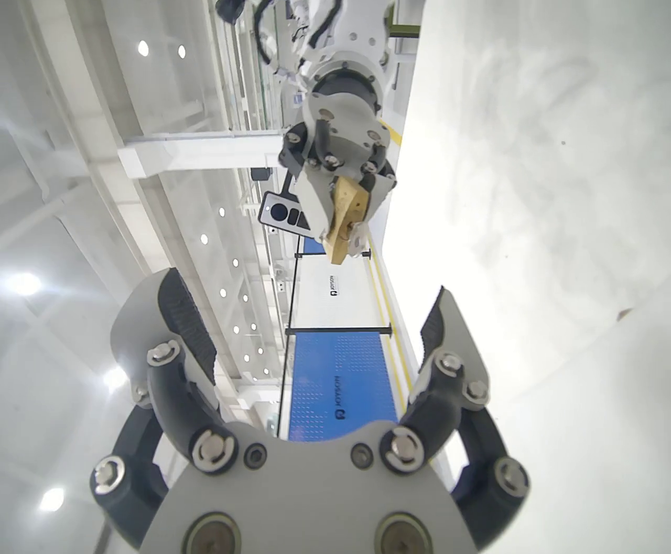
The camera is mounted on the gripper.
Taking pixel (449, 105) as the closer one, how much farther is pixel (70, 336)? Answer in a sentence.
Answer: The depth of pixel (70, 336) minus the depth of pixel (449, 105) comes out to 2.493 meters.
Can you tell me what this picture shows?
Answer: An open two-fingered gripper is in the foreground of a large indoor space, with another robot arm beyond it holding a tan object near a white surface.
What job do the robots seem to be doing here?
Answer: Handling a tan object
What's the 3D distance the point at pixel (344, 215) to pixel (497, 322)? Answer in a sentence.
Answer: The segment joining the point at pixel (344, 215) and pixel (497, 322) has a length of 0.249 meters.
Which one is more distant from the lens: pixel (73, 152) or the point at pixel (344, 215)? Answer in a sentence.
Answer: As for pixel (73, 152) and the point at pixel (344, 215), the farther away is pixel (73, 152).
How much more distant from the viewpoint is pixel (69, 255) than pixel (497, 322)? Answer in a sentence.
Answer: The depth of pixel (69, 255) exceeds that of pixel (497, 322) by 2.535 meters.
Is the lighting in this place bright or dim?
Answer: It is brightly lit, with several ceiling lights glowing overhead.
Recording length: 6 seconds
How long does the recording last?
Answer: The recording lasts 6 seconds.
